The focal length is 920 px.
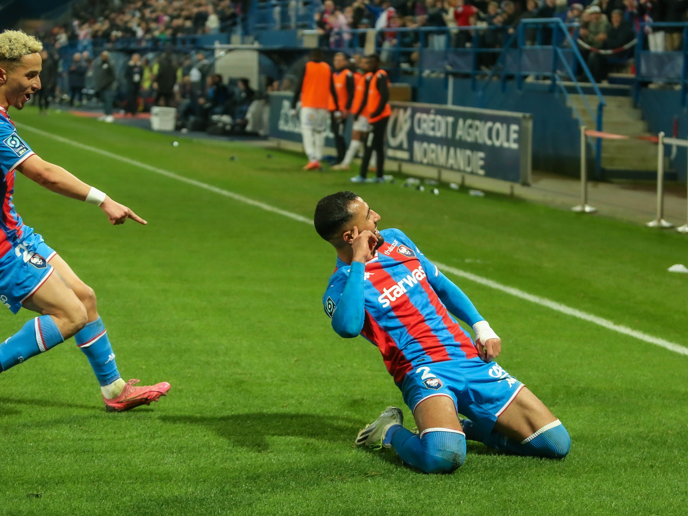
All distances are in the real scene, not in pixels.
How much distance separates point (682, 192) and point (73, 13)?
18674 mm

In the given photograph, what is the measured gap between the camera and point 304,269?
9.53 meters

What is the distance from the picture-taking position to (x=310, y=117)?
19.5 m

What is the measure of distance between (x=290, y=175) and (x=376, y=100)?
2247 millimetres

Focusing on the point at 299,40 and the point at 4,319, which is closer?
the point at 4,319

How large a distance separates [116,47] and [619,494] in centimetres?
4312

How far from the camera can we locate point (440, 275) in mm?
4689

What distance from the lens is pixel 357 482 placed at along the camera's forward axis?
402 cm

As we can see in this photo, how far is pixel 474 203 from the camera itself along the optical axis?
14.8 meters

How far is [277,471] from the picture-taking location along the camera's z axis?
4156 millimetres

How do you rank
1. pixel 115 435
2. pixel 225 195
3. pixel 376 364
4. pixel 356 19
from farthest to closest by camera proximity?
pixel 356 19 > pixel 225 195 > pixel 376 364 > pixel 115 435

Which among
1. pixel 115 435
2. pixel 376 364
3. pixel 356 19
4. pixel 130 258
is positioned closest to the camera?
pixel 115 435

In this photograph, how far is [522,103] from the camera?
830 inches

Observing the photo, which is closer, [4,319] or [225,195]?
[4,319]

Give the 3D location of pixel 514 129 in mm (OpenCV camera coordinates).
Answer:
(2887, -2188, 15629)

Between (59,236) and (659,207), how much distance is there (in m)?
8.02

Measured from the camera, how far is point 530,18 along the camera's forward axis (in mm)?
21076

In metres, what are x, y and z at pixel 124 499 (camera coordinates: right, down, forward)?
(-0.90, 0.99, 3.75)

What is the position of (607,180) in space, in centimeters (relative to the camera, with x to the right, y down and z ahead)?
(513, -151, 1796)

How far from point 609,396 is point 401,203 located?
9.09 meters

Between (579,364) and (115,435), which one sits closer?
(115,435)

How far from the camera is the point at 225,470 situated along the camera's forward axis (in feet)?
13.6

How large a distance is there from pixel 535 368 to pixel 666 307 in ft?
8.76
